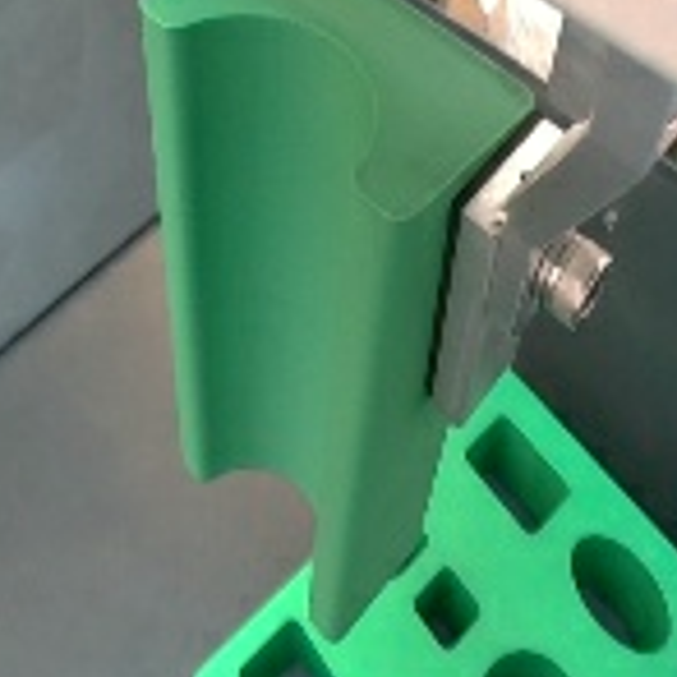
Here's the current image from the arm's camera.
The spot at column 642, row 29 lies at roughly 3.0 in from the camera.
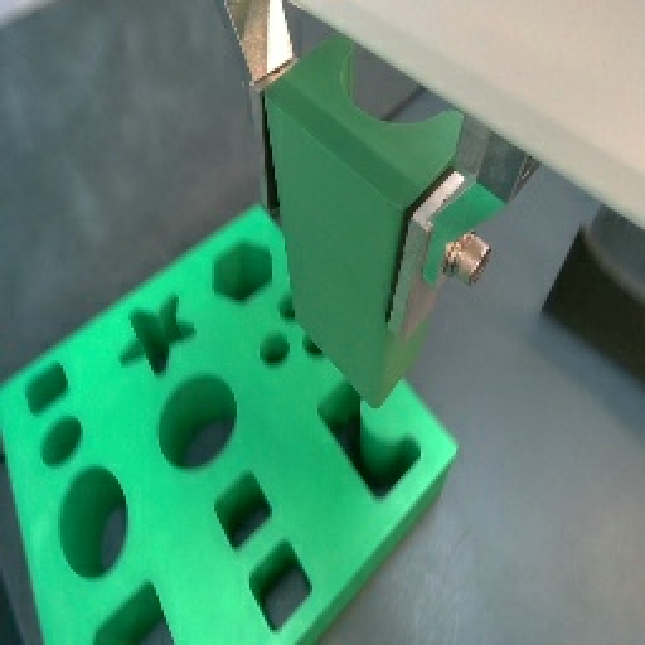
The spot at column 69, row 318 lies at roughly 13.1 in from the camera.
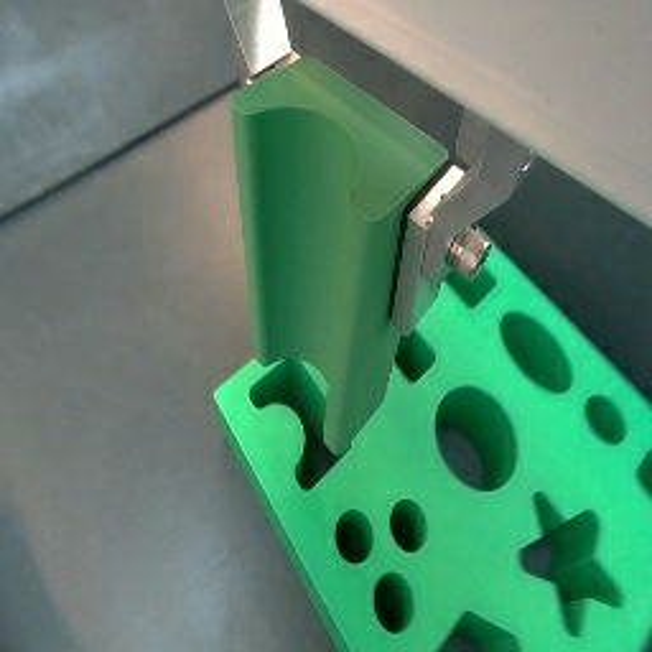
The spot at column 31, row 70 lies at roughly 14.2 in from the camera.
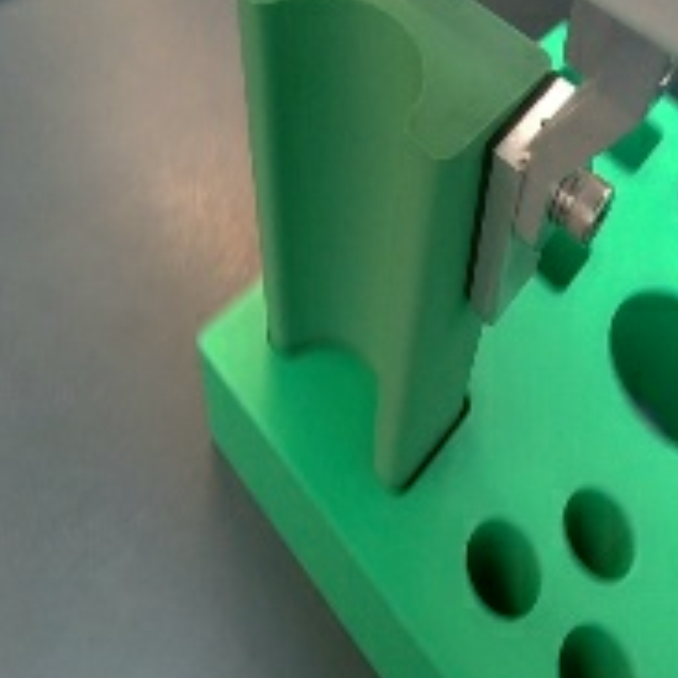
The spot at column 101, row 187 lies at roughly 11.2 in from the camera.
